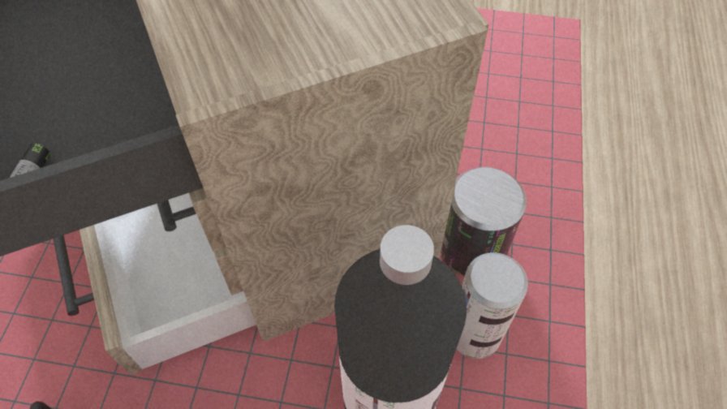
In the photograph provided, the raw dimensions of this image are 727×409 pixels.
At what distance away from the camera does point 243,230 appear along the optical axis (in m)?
0.47

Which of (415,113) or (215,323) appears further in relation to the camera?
(215,323)

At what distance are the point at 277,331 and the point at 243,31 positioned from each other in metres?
0.34

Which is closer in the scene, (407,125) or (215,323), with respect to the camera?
(407,125)

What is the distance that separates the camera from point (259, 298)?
0.57m

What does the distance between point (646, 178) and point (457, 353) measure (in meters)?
1.10

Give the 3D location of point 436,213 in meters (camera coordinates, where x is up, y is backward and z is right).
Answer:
(-0.008, -0.577, 0.066)

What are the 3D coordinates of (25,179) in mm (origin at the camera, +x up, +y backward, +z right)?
(14, -370, -197)

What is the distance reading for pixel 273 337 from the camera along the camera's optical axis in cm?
65.1

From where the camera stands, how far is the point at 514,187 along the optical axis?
2.032ft

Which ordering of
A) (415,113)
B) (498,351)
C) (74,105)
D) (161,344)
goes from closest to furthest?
(415,113), (74,105), (161,344), (498,351)

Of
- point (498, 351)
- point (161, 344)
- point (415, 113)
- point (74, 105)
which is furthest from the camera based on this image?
point (498, 351)

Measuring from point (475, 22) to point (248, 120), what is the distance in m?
0.16

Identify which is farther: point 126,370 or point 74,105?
point 126,370

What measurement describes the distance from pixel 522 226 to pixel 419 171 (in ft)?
0.86

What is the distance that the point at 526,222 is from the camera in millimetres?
725

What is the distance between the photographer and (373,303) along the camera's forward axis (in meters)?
0.38

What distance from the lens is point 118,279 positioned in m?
0.63

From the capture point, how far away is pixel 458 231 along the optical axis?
62.4 centimetres

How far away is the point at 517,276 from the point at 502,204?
0.09 metres

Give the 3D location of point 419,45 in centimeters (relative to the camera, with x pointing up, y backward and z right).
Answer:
(9.8, -39.2, 3.5)

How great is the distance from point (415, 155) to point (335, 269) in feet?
0.51

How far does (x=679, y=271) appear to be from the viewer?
55.59 inches
